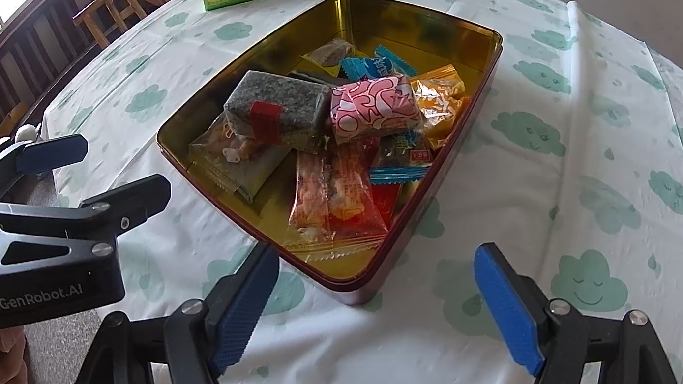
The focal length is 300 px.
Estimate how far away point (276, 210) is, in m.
0.19
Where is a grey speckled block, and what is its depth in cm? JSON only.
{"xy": [278, 107], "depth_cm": 16.1}
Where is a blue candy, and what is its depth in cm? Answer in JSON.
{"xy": [371, 66], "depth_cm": 23.6}
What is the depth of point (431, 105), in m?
0.20
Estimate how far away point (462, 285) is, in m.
0.16
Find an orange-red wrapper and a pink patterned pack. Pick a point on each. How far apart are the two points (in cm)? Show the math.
Orange-red wrapper: pixel (332, 196), depth ≈ 16.1 cm
Pink patterned pack: pixel (376, 105), depth ≈ 16.3 cm
Gap in the image plane ≈ 5.5 cm
Depth gap = 16.3 - 16.1 = 0.2 cm
Distance = √(gap in the image plane² + depth gap²) = √(5.5² + 0.2²) = 5.5 cm
